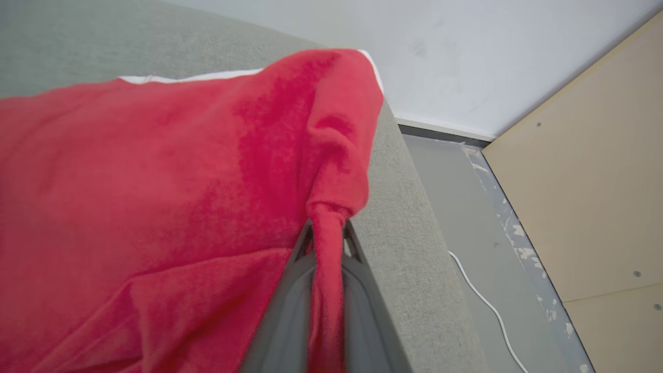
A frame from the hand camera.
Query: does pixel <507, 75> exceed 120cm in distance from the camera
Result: no
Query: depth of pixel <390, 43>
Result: 50.8cm
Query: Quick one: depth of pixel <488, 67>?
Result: 57.9cm
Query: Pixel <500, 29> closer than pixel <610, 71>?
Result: yes
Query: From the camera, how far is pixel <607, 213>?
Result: 58.8cm
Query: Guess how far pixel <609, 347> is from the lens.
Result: 60.2cm
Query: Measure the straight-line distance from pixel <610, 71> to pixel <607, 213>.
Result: 36.0cm
